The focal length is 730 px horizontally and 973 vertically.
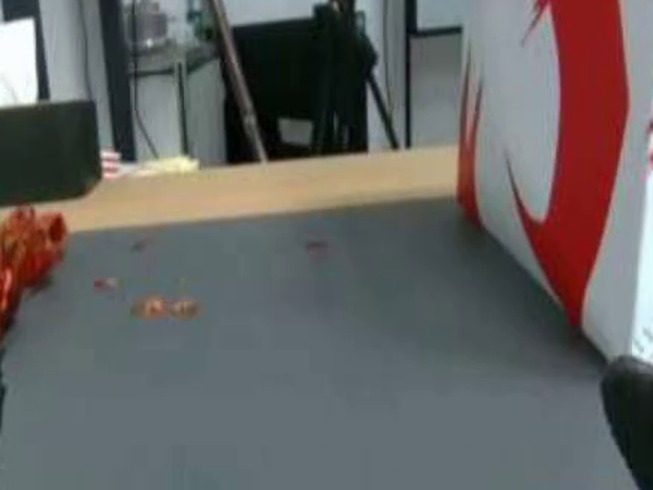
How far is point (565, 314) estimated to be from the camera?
1.216 feet

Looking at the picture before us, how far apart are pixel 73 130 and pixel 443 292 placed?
492mm

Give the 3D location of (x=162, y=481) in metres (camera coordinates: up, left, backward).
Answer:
(-0.067, 0.062, -0.264)

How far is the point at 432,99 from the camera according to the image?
288.4cm

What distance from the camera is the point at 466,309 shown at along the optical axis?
396 mm

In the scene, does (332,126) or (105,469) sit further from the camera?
(332,126)

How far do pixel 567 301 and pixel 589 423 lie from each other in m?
0.080

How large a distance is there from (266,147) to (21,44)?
2284mm

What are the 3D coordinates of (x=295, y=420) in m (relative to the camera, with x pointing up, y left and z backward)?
(-0.056, 0.013, -0.300)

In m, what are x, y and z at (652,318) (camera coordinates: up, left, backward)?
(-0.023, -0.128, -0.302)

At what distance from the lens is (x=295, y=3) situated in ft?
9.859

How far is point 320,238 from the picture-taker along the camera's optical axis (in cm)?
54.9

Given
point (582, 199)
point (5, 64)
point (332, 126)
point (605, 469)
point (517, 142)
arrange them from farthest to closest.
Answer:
1. point (332, 126)
2. point (5, 64)
3. point (517, 142)
4. point (582, 199)
5. point (605, 469)

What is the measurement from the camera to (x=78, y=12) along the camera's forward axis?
123.4 cm

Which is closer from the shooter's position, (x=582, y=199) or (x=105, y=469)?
(x=105, y=469)

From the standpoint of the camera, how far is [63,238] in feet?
1.819

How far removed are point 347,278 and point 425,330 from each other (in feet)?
0.303

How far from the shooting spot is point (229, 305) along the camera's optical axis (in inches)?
16.88

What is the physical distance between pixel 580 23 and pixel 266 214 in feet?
1.102

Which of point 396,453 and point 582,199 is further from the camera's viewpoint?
point 582,199

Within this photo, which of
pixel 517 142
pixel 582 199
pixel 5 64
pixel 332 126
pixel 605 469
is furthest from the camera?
pixel 332 126

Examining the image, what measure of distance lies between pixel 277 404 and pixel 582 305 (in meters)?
0.143

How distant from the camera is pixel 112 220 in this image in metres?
0.660
